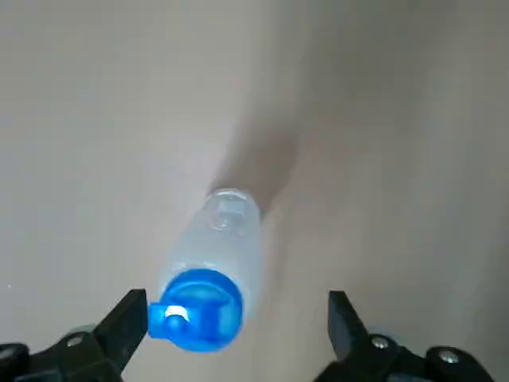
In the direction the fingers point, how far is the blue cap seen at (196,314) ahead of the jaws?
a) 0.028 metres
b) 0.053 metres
b)
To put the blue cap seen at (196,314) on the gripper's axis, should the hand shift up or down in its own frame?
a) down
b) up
a)
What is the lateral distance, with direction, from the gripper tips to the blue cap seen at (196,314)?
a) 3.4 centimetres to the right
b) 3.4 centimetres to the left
b)
